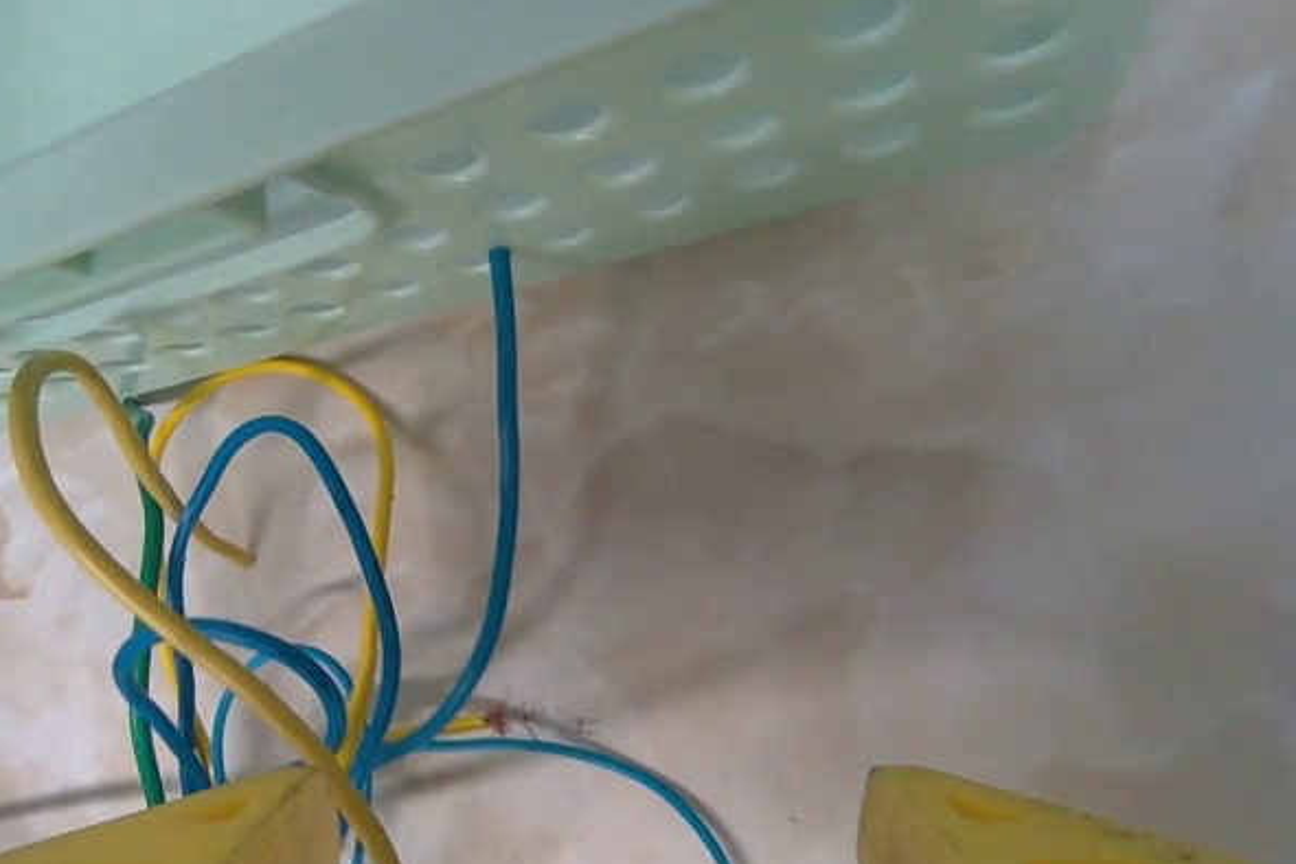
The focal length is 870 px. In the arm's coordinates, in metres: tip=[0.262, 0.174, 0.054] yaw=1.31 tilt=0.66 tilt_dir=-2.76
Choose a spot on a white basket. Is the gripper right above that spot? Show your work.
White basket: pixel (183, 167)
Where the gripper would land: (719, 725)
Gap right in the picture ~ -0.020 m
Gap up in the picture ~ 0.060 m
Picture right, in the arm's axes = (cos(yaw), sin(yaw)) = (cos(1.31), sin(1.31)) = (0.258, 0.966)
Picture up, in the arm's axes = (-sin(yaw), cos(yaw)) = (-0.966, 0.258)
Move = gap right * picture right + gap up * picture up = -0.020 * (0.258, 0.966) + 0.060 * (-0.966, 0.258) = (-0.063, -0.004) m
Target = tip + move = (0.262, 0.174) + (-0.063, -0.004) = (0.199, 0.170) m
Length of the move = sqrt((-0.063)**2 + (-0.004)**2) = 0.063 m
Lined up (within 0.02 m)? 0.063 >= 0.02, so no
